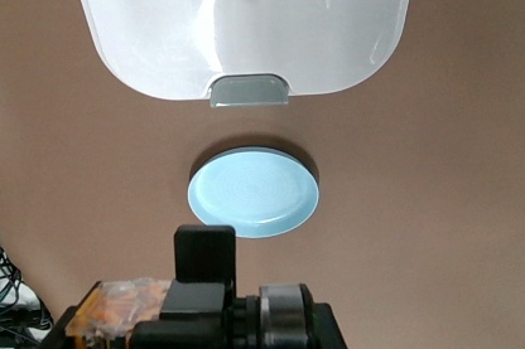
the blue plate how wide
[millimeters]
187 mm
